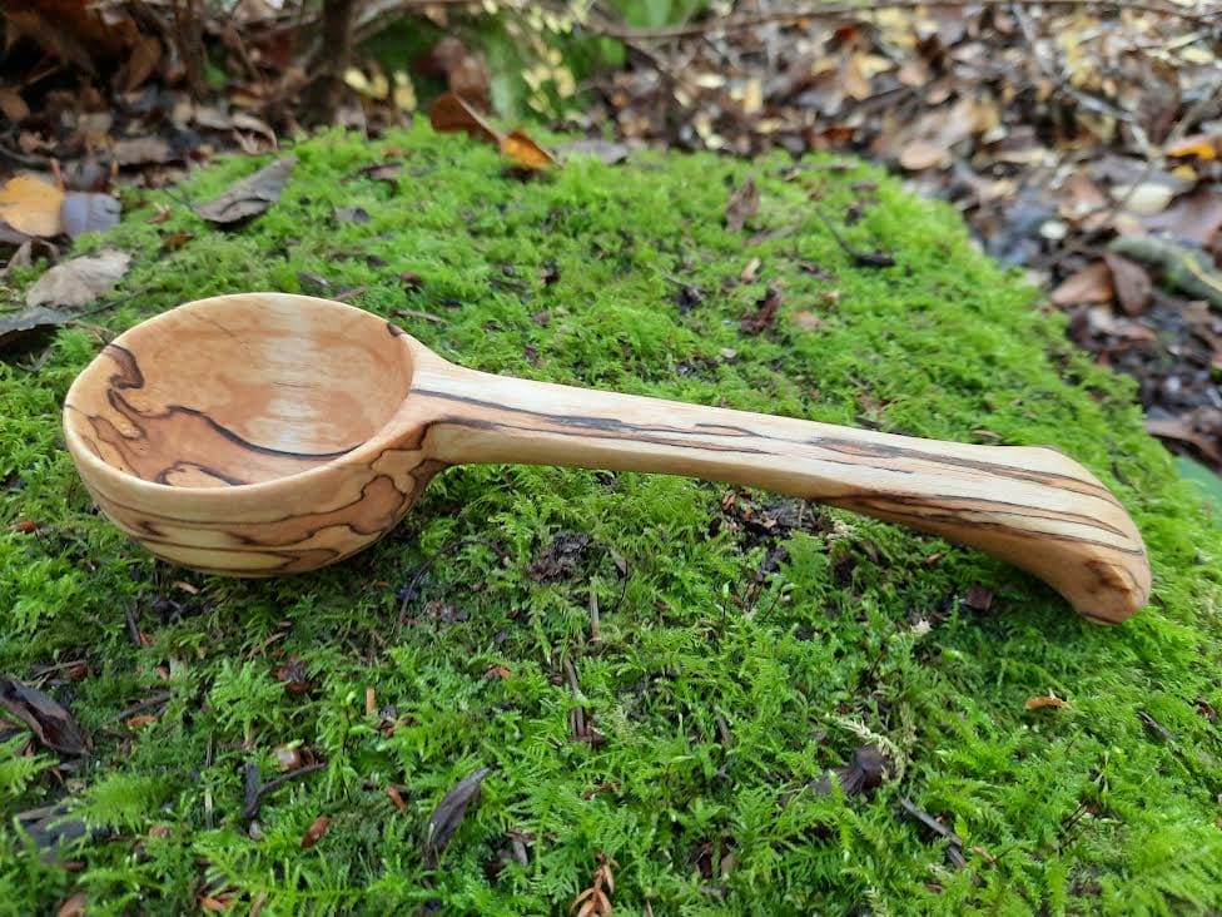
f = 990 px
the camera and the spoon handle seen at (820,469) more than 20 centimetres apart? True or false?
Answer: False
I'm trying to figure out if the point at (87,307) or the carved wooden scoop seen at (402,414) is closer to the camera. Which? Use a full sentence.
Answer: Of the point at (87,307) and the carved wooden scoop seen at (402,414), nearest the camera position is the carved wooden scoop seen at (402,414).
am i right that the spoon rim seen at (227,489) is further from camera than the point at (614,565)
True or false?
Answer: False
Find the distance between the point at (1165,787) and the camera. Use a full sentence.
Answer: The distance between the lens and the point at (1165,787) is 14.8 centimetres.
